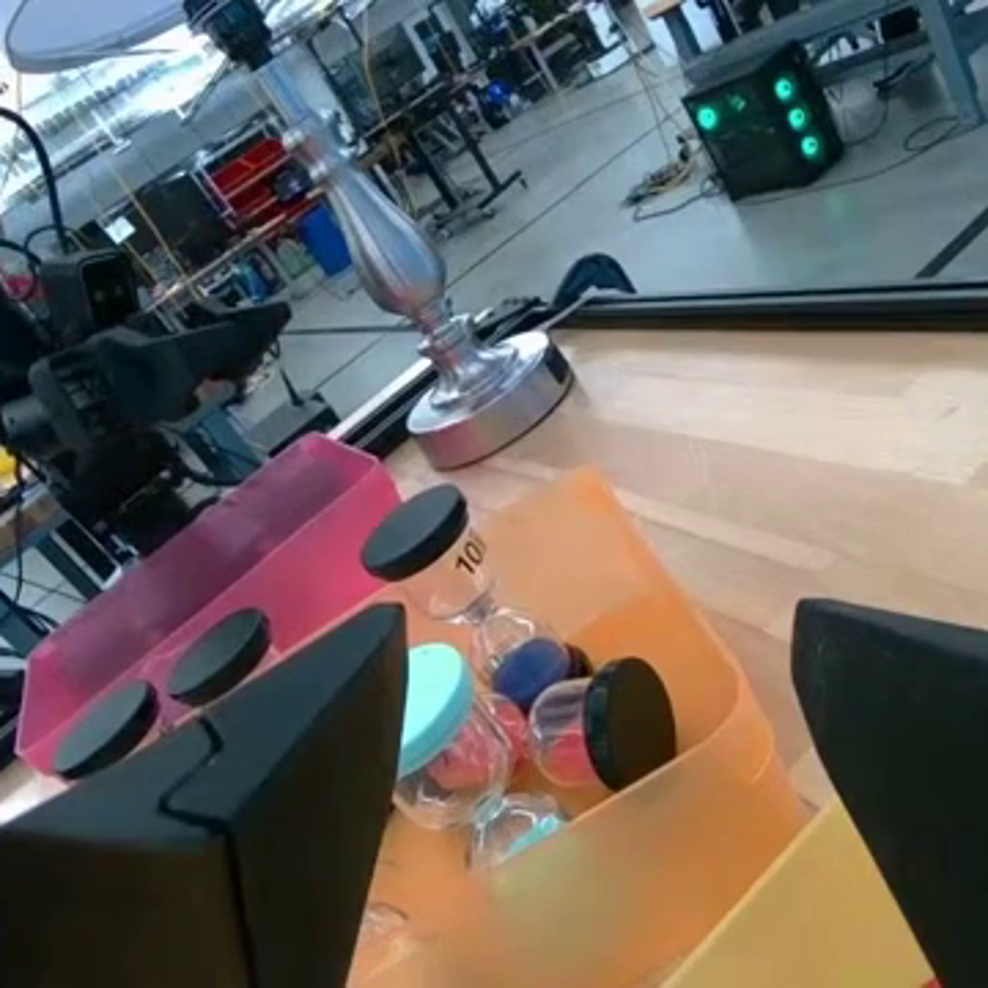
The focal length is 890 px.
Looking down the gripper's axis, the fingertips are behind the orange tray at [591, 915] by 8.5 cm.
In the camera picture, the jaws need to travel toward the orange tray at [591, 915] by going down.
